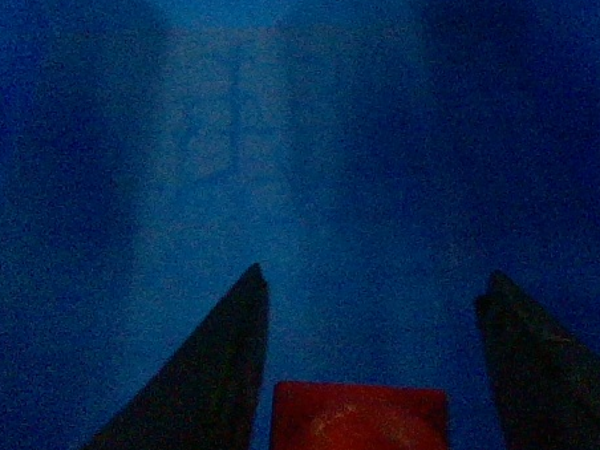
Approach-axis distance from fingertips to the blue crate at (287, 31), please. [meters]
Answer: Roughly 0.278 m ahead of the tips.
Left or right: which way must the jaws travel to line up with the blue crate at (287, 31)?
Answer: Left, as far as I can tell.
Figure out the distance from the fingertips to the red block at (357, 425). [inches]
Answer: approx 1.1 in
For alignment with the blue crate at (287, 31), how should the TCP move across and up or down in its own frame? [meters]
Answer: Go 0.039 m to the left and 0.033 m down.
